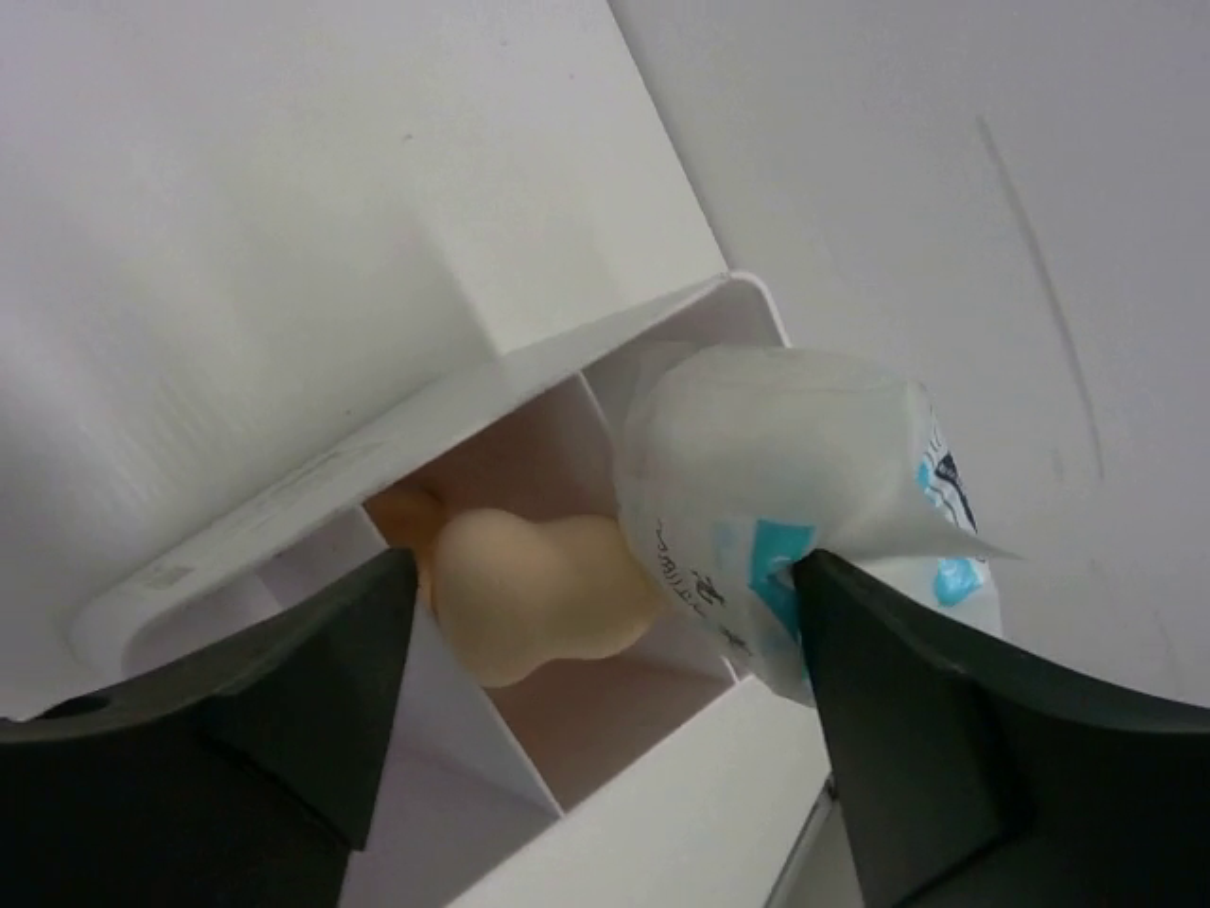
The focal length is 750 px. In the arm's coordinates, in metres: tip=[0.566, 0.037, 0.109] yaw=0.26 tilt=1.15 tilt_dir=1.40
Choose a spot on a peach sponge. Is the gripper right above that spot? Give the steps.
Peach sponge: at (539, 596)
Going straight down, the gripper lands at: (550, 570)
Offset right in the image: about -0.003 m
Offset up in the image: about -0.006 m
Image right, in the arm's axes = (cos(yaw), sin(yaw)) = (cos(0.26), sin(0.26)) = (0.966, 0.257)
Image up, in the arm's axes = (-sin(yaw), cos(yaw)) = (-0.257, 0.966)
Move = offset right * image right + offset up * image up = -0.003 * (0.966, 0.257) + (-0.006) * (-0.257, 0.966) = (-0.001, -0.007) m
Target = tip + move = (0.566, 0.037) + (-0.001, -0.007) = (0.565, 0.030) m
Distance to move = sqrt((-0.001)^2 + (-0.007)^2) = 0.007 m
Lined up (within 0.02 m)? 0.007 < 0.02, so yes
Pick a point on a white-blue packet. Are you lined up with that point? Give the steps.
White-blue packet: at (795, 502)
Going straight down, the gripper lands at: (550, 570)
Offset right in the image: about 0.013 m
Offset up in the image: about 0.012 m
Image right, in the arm's axes = (cos(yaw), sin(yaw)) = (cos(0.26), sin(0.26)) = (0.966, 0.257)
Image up, in the arm's axes = (-sin(yaw), cos(yaw)) = (-0.257, 0.966)
Move = offset right * image right + offset up * image up = 0.013 * (0.966, 0.257) + 0.012 * (-0.257, 0.966) = (0.009, 0.015) m
Target = tip + move = (0.566, 0.037) + (0.009, 0.015) = (0.575, 0.052) m
Distance to move = sqrt(0.009^2 + 0.015^2) = 0.017 m
Lined up (within 0.02 m)? 0.017 < 0.02, so yes
